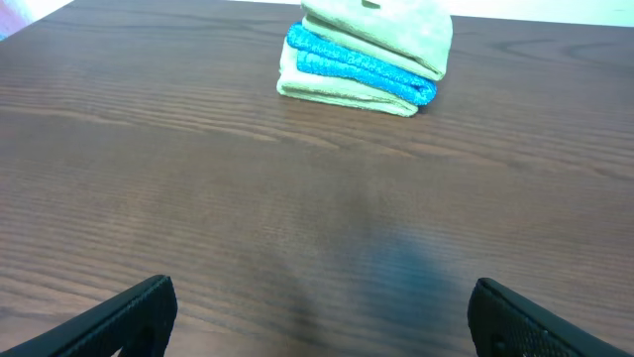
forward gap from the gripper tips along the approach axis to the cloth @ (399, 30): 265 millimetres.
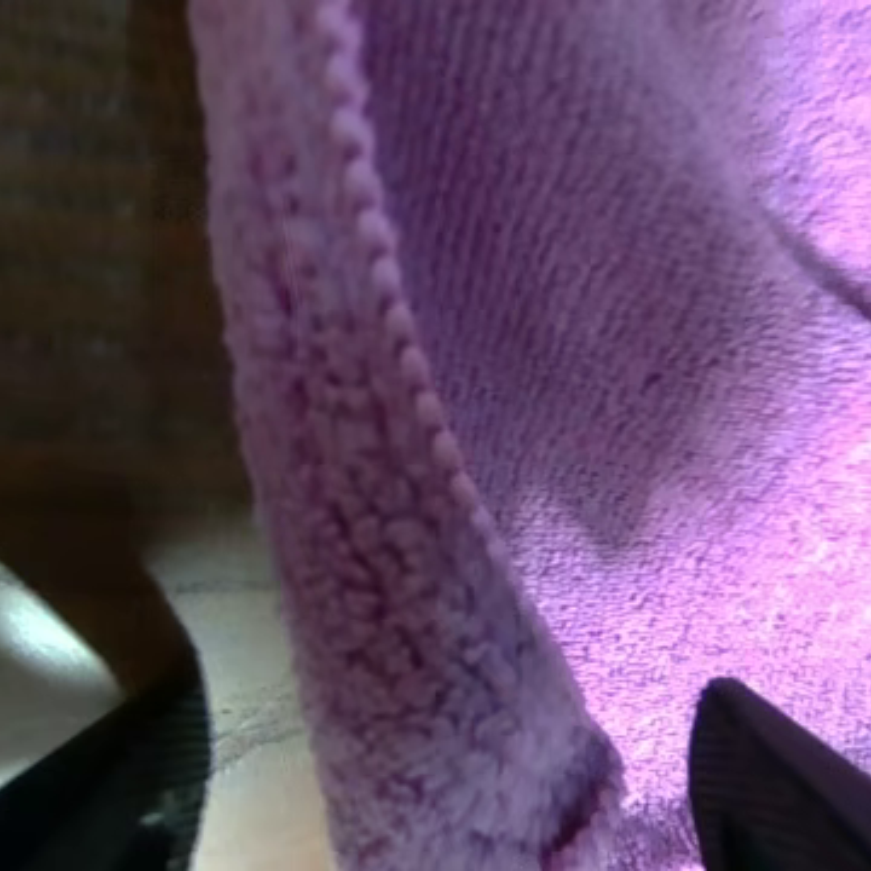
forward gap from the gripper tips along the approach axis to the cloth @ (712, 279): 23 millimetres.
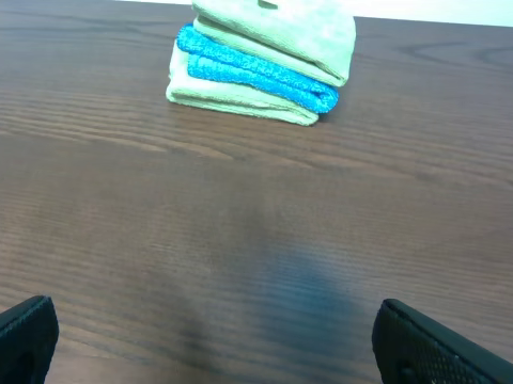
forward gap from the gripper tips along the approach axis to the cloth @ (298, 33): 264 millimetres.
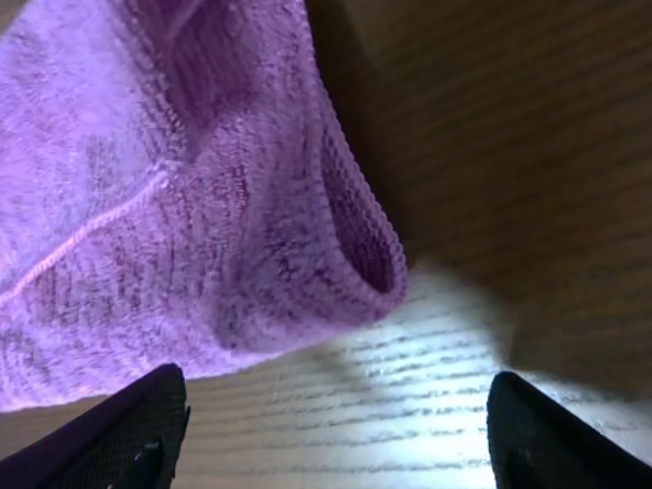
forward gap from the gripper tips along the approach axis to the cloth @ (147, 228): 44 millimetres.
